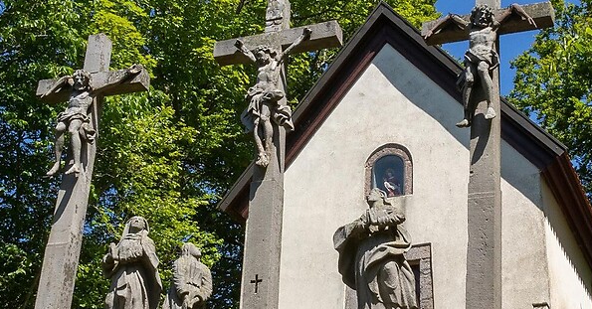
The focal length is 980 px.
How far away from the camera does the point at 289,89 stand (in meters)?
23.2

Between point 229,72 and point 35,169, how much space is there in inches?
233

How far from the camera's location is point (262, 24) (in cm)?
2242

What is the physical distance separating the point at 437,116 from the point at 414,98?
59cm

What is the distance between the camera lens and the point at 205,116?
22413mm

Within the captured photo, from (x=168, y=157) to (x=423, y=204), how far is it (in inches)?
284

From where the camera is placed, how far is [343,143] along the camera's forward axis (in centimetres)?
1658

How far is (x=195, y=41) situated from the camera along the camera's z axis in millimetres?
21829

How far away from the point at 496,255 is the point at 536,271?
16.8ft

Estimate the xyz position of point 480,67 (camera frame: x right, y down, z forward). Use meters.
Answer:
(1.99, -0.95, 10.51)

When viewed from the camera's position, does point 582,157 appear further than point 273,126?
Yes

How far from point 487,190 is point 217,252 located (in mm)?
10892

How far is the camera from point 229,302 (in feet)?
75.7

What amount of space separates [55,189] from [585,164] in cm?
1450

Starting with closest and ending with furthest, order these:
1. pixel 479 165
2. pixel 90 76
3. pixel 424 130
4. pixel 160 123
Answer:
pixel 479 165 < pixel 90 76 < pixel 424 130 < pixel 160 123

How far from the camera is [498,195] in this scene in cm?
1002

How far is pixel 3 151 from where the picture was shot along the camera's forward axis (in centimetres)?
1834

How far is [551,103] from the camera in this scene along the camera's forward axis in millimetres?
25739

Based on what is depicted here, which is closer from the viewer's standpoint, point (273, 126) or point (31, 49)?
point (273, 126)

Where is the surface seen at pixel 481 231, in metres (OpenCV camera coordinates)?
(1.86, 0.77, 9.72)

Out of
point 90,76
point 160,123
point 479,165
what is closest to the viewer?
point 479,165

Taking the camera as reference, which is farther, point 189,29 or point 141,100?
point 189,29

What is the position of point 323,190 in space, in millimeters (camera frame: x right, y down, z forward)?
(469, 599, 16373)
